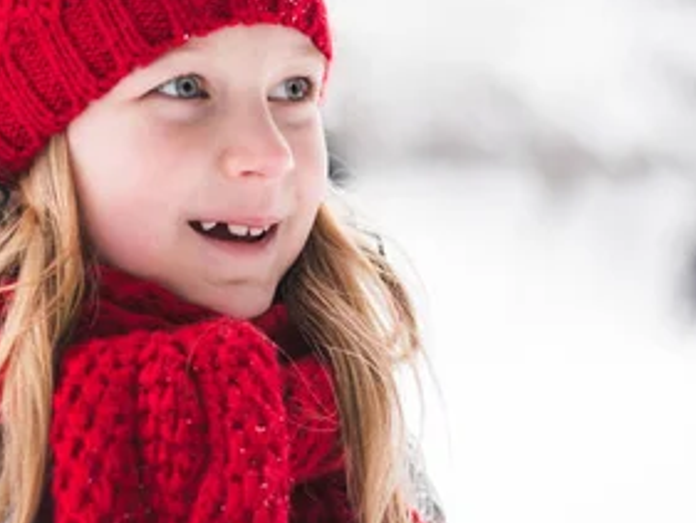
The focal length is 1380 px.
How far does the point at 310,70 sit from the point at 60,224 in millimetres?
287

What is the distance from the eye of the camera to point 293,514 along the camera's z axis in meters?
1.32

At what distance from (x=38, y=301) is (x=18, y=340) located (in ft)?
0.15

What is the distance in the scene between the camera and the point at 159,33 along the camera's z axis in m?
1.23

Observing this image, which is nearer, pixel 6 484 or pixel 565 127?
pixel 6 484

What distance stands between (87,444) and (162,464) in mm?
65

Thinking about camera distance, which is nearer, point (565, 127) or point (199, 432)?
point (199, 432)

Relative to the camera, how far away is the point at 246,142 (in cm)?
124

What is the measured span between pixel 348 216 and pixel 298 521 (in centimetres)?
39

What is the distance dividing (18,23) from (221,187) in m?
0.24

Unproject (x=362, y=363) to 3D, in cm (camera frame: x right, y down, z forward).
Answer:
(1, 10, 140)

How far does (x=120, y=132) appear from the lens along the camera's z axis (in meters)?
1.24

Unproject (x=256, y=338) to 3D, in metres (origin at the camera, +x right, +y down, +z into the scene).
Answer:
(-0.08, 0.07, 1.21)

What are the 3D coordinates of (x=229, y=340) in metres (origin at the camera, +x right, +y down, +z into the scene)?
(-0.10, 0.07, 1.19)

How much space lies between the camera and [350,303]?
1455 millimetres

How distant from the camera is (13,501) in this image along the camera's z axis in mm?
1140

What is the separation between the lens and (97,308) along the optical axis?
1.25 metres

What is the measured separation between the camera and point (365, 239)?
5.07ft

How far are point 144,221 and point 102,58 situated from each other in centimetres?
15

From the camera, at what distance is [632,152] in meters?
11.3
